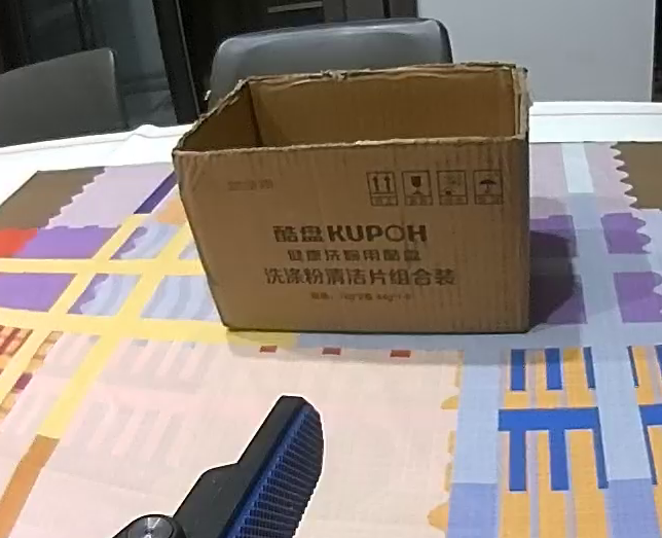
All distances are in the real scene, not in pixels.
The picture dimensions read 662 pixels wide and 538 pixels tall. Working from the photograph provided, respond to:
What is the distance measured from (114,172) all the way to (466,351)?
1.941 feet

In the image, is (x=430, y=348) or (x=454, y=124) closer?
(x=430, y=348)

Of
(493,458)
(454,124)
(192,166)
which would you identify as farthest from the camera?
(454,124)

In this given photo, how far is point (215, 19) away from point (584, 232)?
3.512 metres

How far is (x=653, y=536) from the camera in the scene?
0.890ft

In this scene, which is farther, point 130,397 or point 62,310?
point 62,310

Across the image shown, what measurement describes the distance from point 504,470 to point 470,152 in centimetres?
18.0

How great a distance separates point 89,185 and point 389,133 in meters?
0.480

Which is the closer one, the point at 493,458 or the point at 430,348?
the point at 493,458

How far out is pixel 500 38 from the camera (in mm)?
1434

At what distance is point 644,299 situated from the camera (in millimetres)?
422

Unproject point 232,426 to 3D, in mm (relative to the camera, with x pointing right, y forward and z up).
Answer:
(-67, 406, -101)

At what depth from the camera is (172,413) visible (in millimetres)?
426

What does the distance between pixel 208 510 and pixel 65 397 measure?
42.1 centimetres

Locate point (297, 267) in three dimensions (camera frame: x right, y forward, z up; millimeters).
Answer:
(-23, 430, 1)

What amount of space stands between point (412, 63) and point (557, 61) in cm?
77.2

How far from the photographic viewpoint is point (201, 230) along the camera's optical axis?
1.420 ft

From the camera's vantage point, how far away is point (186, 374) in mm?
456

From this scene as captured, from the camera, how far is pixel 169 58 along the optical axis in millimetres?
1789

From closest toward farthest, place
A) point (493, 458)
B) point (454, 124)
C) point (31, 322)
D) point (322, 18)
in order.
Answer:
point (493, 458) < point (454, 124) < point (31, 322) < point (322, 18)

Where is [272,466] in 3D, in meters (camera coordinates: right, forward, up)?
(-0.011, 0.101, -0.032)

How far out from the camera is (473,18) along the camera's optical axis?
4.664 feet

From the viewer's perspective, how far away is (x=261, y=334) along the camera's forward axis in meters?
0.479
